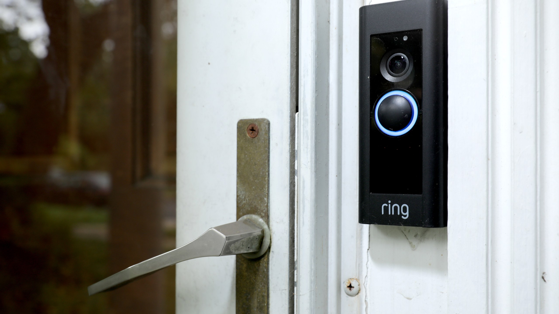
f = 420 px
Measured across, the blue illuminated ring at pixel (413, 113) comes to 24 millimeters.
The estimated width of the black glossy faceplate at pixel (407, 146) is 27 millimeters.
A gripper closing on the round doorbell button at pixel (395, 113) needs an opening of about 24 millimeters.
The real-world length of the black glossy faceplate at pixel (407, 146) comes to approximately 84 millimeters.
